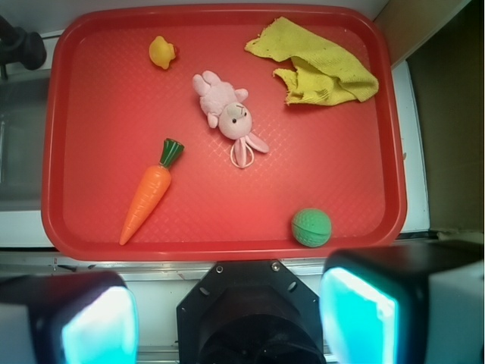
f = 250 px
Disregarding distance from the camera, which is smaller: the small round yellow-orange toy or the green textured ball?
[a] the green textured ball
[b] the small round yellow-orange toy
Answer: b
which direction does the red plastic tray at (91, 113) need to be dragged to reach the pink plush bunny, right or left?
[a] left
[b] right
Answer: b
the move from the green textured ball at (311, 227) to the red plastic tray at (91, 113) in camera left/right, up/down, forward/back?
[a] right 10.0 inches, down 5.2 inches, forward 1.1 inches
[b] right 10.0 inches, up 5.2 inches, forward 1.1 inches
[c] left 10.0 inches, up 5.2 inches, forward 1.1 inches
[d] left 10.0 inches, down 5.2 inches, forward 1.1 inches
Answer: c
If the crumpled yellow cloth at (323, 68) were picked up and set down at the red plastic tray at (91, 113), which way would it have moved across the image: left or right?
[a] right
[b] left
Answer: b
Please say whether the glossy orange plastic carrot appears left or right of the crumpled yellow cloth at (323, 68) in the photo.
[a] right
[b] left
Answer: b
To bring the green textured ball to the small round yellow-orange toy, is the motion to the right or to the left in the image?
[a] right
[b] left
Answer: b
From the red plastic tray at (91, 113), is the small round yellow-orange toy down or up in the frame?
[a] down
[b] up
Answer: b
